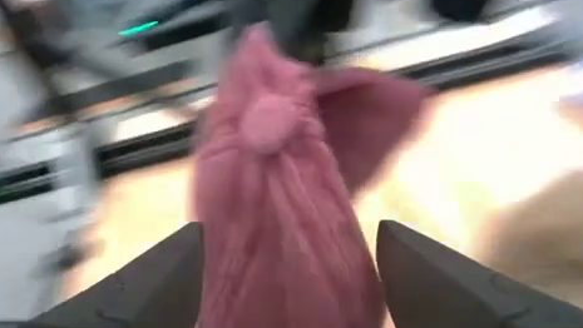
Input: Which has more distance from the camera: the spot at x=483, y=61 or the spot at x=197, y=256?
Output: the spot at x=483, y=61
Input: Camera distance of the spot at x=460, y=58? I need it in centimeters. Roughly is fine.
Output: 66 cm
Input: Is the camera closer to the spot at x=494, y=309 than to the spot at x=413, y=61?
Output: yes
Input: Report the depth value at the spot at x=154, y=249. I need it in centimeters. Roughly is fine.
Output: 8 cm
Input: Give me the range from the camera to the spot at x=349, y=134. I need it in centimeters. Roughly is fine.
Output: 15 cm
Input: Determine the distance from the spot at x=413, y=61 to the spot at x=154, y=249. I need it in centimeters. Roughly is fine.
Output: 67 cm
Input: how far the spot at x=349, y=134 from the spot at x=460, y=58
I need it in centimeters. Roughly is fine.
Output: 59 cm
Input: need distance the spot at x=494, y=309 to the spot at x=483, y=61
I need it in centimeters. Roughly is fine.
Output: 65 cm
